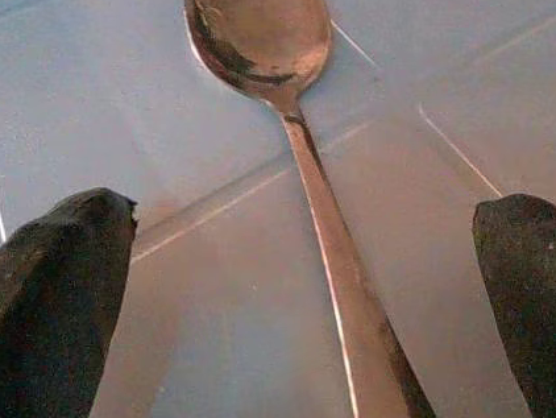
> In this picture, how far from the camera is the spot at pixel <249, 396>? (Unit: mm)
Around 101 mm.
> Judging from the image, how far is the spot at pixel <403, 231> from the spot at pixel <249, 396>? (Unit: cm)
They're about 5.0 cm apart.
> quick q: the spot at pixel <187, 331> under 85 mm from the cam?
nope
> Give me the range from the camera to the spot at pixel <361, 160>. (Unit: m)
About 0.136 m from the camera.
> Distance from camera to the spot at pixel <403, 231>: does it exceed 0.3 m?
nope
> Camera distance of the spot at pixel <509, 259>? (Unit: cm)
8.6 cm from the camera.
